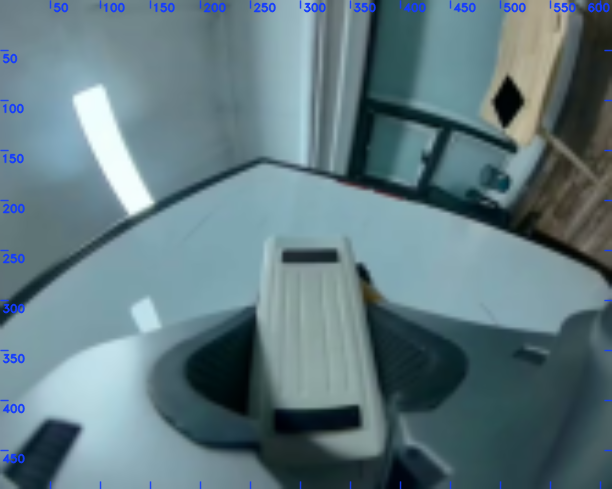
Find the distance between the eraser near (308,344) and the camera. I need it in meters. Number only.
0.07
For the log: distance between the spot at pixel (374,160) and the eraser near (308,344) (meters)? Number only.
2.33
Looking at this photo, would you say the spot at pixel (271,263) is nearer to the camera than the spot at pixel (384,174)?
yep
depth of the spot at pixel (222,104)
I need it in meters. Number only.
1.63
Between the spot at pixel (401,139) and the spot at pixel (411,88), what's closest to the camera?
spot at pixel (411,88)
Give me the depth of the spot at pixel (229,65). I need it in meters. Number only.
1.29
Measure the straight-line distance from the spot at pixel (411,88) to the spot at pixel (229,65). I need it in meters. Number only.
1.83
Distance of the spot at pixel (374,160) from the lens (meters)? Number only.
2.01
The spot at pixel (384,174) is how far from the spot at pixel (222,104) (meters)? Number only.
2.07
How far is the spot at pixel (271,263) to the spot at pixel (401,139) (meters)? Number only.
2.23
